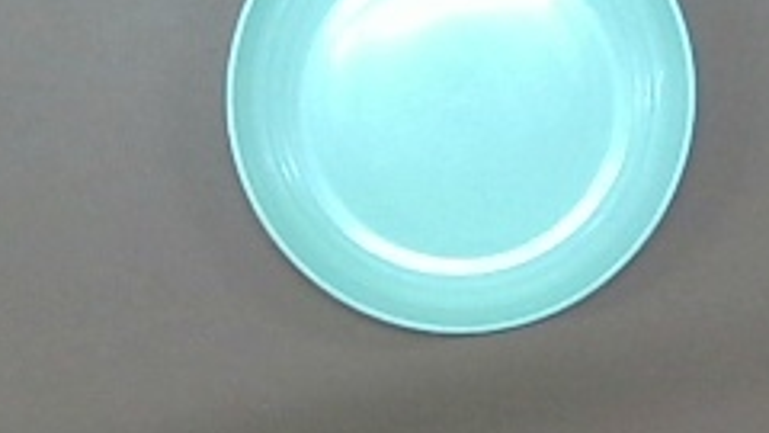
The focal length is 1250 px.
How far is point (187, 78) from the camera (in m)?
0.54
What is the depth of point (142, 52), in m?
0.54
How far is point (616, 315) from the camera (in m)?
0.56
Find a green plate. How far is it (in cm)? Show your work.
Pixel: (463, 59)
Opposite edges: (229, 96), (693, 96)
Apparent size = 693 - 229 = 464 px
True size ≈ 19.6 cm
Distance from the camera = focal length · true size / apparent size = 1250 · 19.6 / 464 = 52.8 cm
